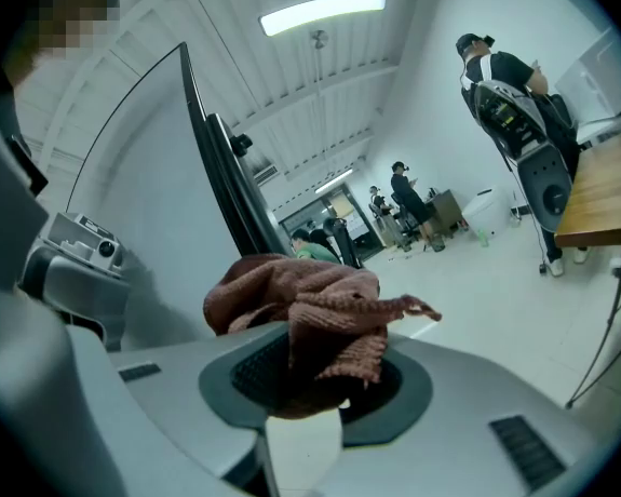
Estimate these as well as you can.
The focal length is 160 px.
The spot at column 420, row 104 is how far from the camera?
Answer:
159.1 centimeters.
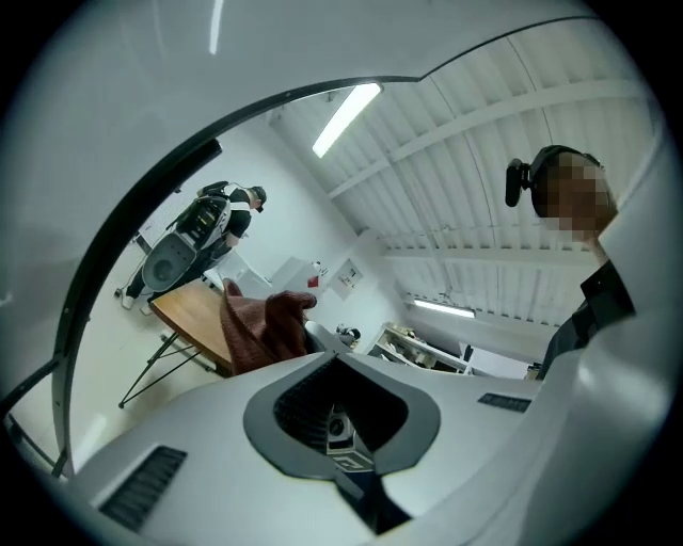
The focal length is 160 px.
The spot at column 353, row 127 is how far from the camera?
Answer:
152.3 centimeters.
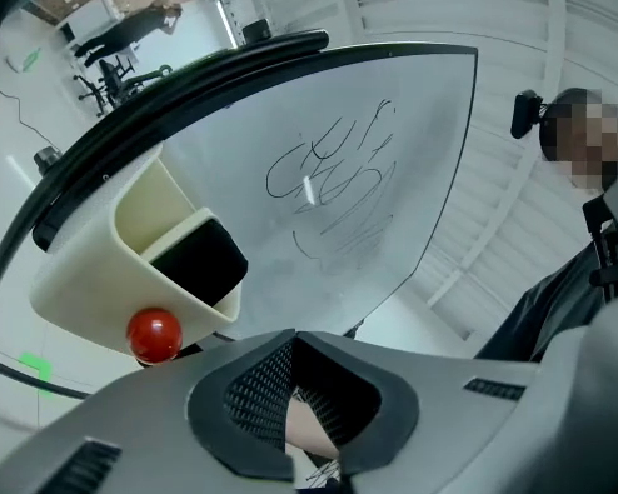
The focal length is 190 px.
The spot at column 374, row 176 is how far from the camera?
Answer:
29.2 centimeters.
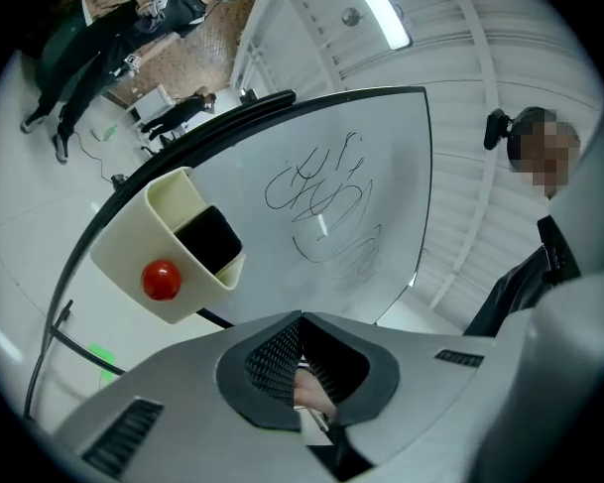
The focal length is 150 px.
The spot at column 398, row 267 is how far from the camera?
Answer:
65.0 centimeters.
